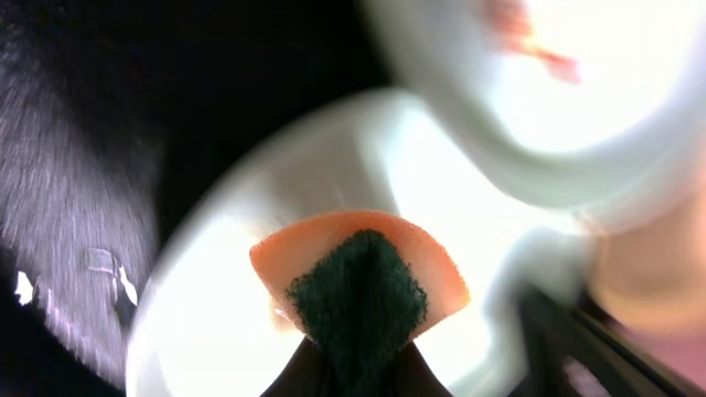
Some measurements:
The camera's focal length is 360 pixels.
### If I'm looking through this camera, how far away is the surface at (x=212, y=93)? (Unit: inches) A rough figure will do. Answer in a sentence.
Looking through the camera, the surface at (x=212, y=93) is about 4 inches away.

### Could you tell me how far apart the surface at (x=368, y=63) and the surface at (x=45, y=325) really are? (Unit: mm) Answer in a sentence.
The actual distance between the surface at (x=368, y=63) and the surface at (x=45, y=325) is close to 120 millimeters.

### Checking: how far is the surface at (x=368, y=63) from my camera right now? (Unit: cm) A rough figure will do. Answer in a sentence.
In camera coordinates, the surface at (x=368, y=63) has a depth of 11 centimeters.

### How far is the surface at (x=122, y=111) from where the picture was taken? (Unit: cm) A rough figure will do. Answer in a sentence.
From the lens, the surface at (x=122, y=111) is about 9 centimeters away.

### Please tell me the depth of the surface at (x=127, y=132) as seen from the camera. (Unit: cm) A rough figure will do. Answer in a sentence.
The distance between the lens and the surface at (x=127, y=132) is 9 centimeters.

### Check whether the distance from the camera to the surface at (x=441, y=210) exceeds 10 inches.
no

